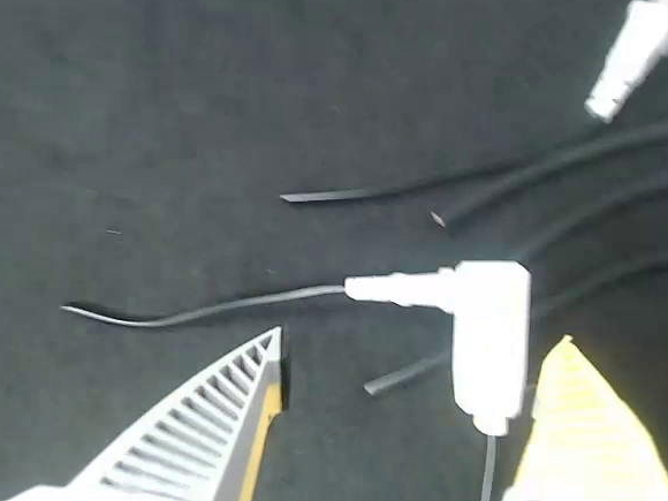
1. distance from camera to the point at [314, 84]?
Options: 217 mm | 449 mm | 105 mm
217 mm
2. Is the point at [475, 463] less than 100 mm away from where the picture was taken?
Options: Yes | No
No
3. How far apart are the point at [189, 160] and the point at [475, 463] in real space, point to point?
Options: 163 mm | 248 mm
163 mm
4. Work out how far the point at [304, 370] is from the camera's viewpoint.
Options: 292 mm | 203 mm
203 mm
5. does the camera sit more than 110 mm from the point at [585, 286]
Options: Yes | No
Yes
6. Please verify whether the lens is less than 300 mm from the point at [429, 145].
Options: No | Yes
Yes
